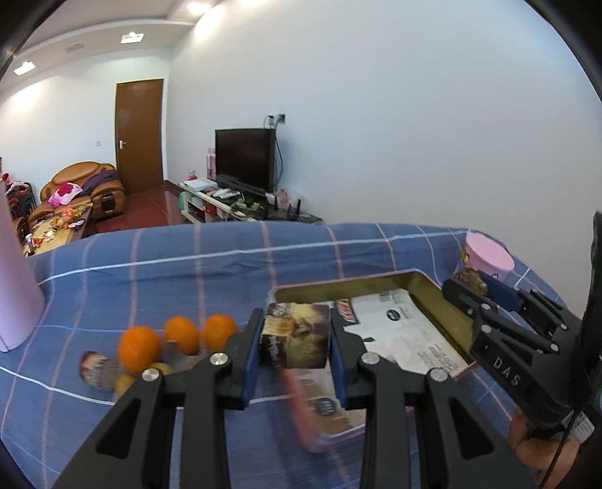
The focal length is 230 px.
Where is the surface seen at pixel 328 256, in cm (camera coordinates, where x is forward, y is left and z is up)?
(29.9, -4.5, 0.1)

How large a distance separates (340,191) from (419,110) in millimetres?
655

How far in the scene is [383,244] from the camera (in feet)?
1.057

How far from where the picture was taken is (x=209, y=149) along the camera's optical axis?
1998 mm

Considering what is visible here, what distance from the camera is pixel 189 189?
1893 millimetres

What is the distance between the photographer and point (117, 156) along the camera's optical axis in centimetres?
268.1

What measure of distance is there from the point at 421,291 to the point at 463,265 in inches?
4.31

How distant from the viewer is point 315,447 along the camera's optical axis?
4.53 inches

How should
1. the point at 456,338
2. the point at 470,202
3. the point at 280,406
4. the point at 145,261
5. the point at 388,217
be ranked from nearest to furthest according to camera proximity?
the point at 280,406 → the point at 456,338 → the point at 145,261 → the point at 470,202 → the point at 388,217

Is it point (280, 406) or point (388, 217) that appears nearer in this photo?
point (280, 406)

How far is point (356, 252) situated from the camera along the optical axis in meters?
0.309

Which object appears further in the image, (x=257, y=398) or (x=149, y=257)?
(x=149, y=257)

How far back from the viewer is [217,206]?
1552 mm

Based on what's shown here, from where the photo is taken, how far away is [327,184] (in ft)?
4.348

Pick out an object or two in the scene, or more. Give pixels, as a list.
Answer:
- mottled fruit (96,370)

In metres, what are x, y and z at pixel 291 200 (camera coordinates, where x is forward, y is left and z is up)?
(1.426, 0.021, 0.359)

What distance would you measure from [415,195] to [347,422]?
1080 millimetres

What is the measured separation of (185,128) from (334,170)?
8.030 ft
